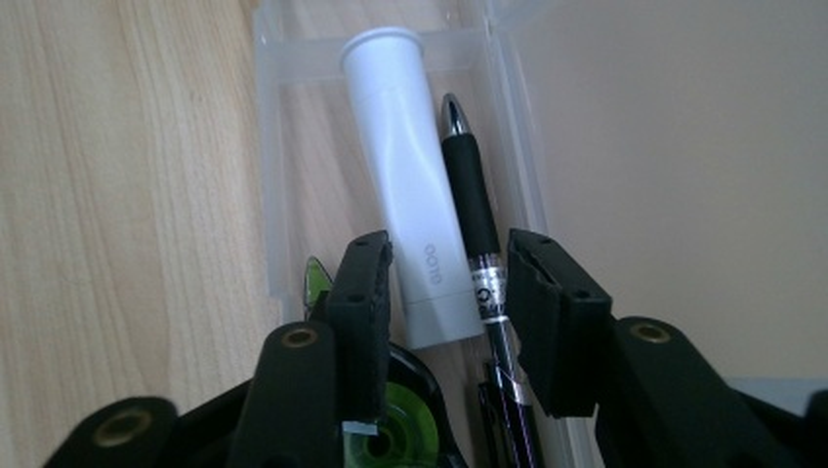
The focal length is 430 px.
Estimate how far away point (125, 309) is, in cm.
12.5
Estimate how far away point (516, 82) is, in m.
0.15
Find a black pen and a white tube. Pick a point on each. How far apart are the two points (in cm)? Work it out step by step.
Black pen: pixel (504, 398), depth: about 11.7 cm
White tube: pixel (391, 106), depth: about 11.9 cm
Gap across the image: about 8.7 cm
Depth gap = 11.9 - 11.7 = 0.2 cm
Distance = sqrt(gap across the image^2 + depth gap^2) = sqrt(8.7^2 + 0.2^2) = 8.7 cm
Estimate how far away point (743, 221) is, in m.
0.15
